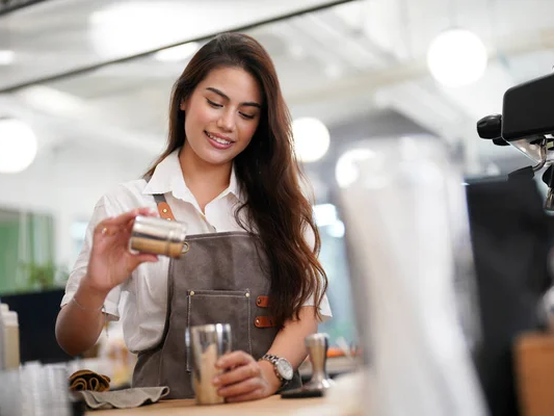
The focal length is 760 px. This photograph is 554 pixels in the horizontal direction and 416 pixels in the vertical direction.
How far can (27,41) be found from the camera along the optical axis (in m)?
5.25

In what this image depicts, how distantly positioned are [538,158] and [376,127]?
163 inches

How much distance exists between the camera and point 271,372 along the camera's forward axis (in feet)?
5.09

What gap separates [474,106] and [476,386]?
4.44 metres

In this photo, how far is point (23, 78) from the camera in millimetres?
5591

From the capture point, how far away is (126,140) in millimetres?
6831

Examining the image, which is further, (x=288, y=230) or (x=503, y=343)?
(x=288, y=230)

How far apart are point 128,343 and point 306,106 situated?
4.34m

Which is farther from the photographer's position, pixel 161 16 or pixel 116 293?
pixel 161 16

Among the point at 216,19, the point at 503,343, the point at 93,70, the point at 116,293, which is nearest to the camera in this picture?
the point at 503,343

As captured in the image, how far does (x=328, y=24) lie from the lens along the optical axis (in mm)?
4971

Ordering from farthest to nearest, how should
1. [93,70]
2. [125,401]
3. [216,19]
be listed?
[93,70] > [216,19] > [125,401]

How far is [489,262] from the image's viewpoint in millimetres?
918

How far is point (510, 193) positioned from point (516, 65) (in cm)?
427

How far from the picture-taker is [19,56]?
541 centimetres

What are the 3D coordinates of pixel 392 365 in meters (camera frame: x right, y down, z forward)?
(0.14, 0.18, 0.89)

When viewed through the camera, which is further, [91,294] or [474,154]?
[474,154]

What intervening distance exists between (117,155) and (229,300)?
5.60m

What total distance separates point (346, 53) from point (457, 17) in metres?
0.97

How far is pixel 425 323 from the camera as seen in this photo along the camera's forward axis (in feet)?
2.91

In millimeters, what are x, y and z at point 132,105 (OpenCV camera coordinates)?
(-1228, -870, 6455)

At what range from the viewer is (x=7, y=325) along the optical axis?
1.27 m

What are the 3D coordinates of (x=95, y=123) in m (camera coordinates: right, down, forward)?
(-1.61, -0.75, 6.71)
